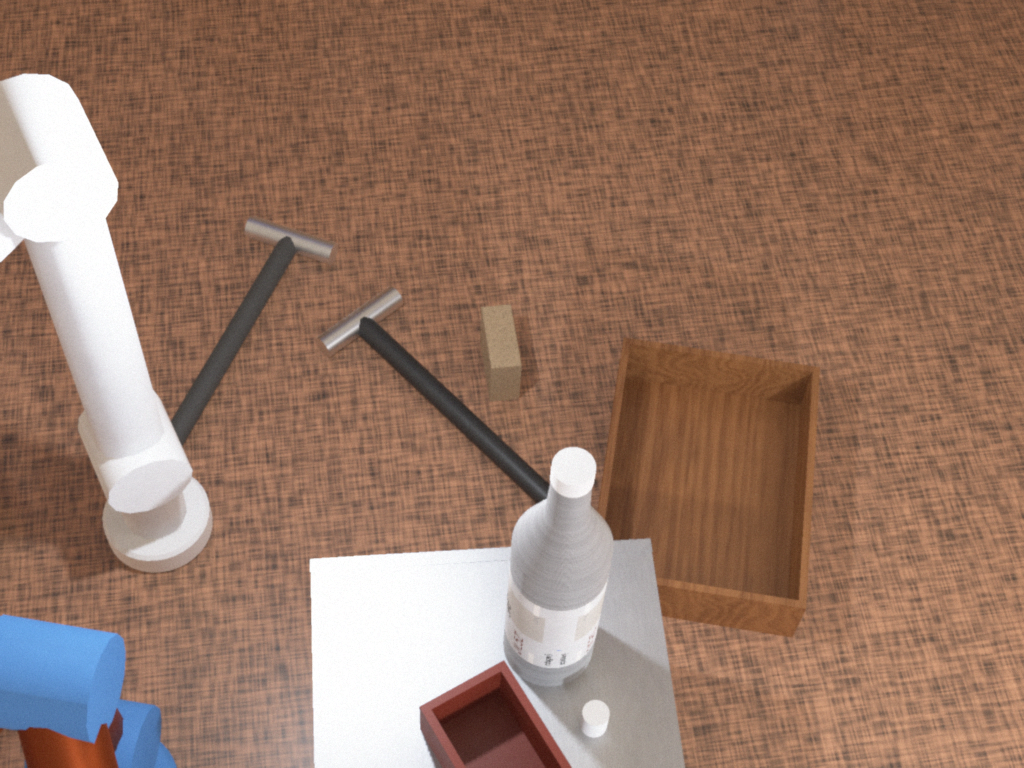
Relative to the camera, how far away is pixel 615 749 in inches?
48.44

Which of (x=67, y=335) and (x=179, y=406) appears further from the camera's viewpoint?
(x=179, y=406)

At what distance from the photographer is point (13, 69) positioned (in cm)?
195.5

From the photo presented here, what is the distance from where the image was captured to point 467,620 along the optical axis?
128.7cm

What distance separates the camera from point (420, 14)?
2.038m

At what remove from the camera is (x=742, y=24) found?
2.052 m

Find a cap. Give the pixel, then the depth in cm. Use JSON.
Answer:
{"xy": [594, 718], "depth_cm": 121.7}

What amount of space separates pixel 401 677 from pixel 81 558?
1.595 feet

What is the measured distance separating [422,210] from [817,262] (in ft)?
1.590

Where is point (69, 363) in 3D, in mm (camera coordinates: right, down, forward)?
(-383, -18, 1308)

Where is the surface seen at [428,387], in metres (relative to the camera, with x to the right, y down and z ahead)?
(-0.093, 0.004, 1.684)

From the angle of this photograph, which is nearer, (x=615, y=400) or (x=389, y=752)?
(x=389, y=752)

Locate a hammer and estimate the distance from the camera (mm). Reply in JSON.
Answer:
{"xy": [249, 311], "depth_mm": 1731}

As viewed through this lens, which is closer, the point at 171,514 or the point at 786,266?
the point at 171,514

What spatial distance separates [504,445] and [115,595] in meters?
0.437

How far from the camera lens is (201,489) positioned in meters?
1.592

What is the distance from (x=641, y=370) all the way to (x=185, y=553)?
54.0 centimetres

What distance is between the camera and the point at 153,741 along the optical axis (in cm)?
134.2

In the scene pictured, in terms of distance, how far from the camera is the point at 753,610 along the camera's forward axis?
1.525 meters
